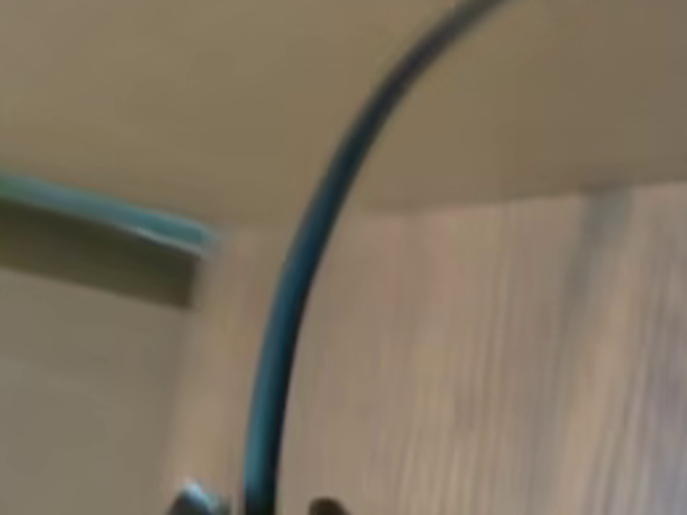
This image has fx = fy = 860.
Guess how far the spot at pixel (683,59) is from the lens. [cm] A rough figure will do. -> 27 cm.
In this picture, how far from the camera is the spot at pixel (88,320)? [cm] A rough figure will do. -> 66 cm or so.
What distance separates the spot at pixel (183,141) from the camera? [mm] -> Roughly 443 mm from the viewpoint.
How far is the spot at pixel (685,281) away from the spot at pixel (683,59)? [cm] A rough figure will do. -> It's about 13 cm.
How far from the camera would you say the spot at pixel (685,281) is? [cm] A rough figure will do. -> The camera is 37 cm from the spot at pixel (685,281).
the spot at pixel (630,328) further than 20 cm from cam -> yes
